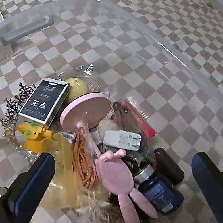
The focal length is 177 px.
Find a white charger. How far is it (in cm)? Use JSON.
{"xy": [122, 139], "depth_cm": 27.4}
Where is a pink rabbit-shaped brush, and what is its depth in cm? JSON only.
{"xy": [120, 181], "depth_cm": 24.6}
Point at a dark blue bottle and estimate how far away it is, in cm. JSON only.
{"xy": [159, 188], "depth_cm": 25.5}
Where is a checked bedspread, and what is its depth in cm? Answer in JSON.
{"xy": [167, 3], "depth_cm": 62.6}
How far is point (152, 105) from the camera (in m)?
0.39
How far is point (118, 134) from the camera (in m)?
0.28
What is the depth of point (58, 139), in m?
0.27
